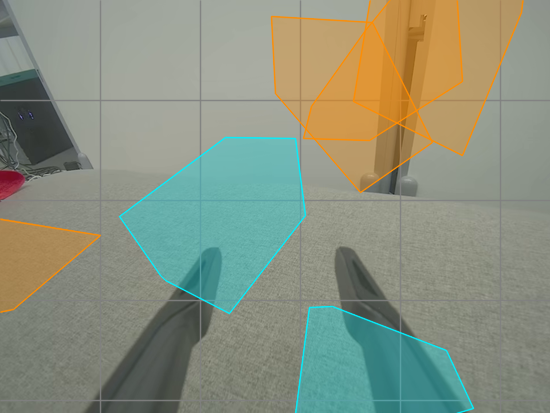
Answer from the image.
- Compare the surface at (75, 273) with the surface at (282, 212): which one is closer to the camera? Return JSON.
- {"value": "surface at (75, 273)"}
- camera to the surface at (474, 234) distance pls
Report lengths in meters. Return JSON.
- {"value_m": 0.210}
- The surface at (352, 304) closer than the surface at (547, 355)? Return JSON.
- {"value": true}
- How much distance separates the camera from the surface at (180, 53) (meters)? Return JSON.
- {"value_m": 0.639}
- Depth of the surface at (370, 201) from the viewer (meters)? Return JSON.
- {"value_m": 0.268}
